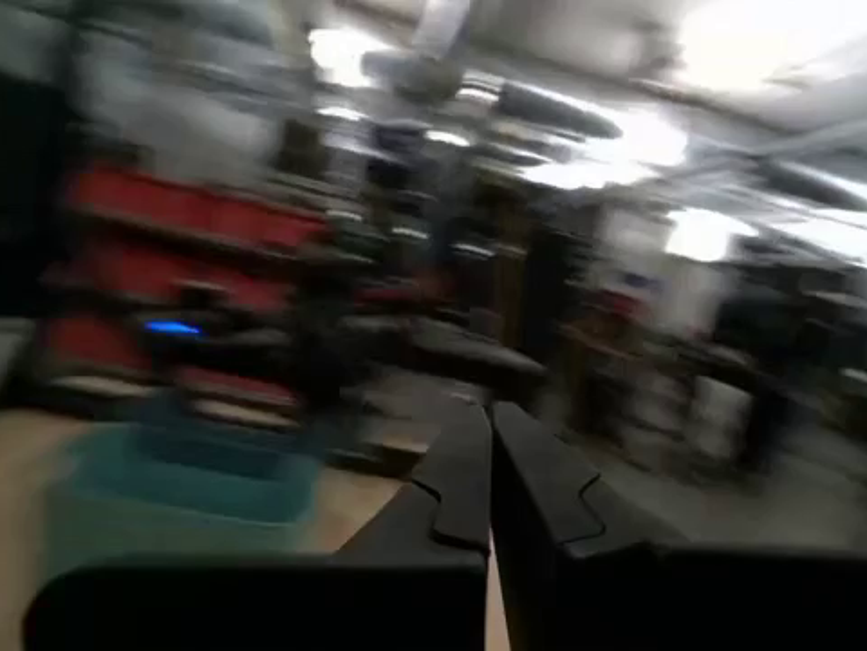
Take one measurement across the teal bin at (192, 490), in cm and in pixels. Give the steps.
Real size ≈ 21.2 cm
Edges: (46, 505), (317, 474)
Size in the image = √((317 − 46)² + (505 − 474)²) = 273 px
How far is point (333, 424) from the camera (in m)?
0.80
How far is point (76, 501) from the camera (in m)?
0.38
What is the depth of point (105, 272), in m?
2.33
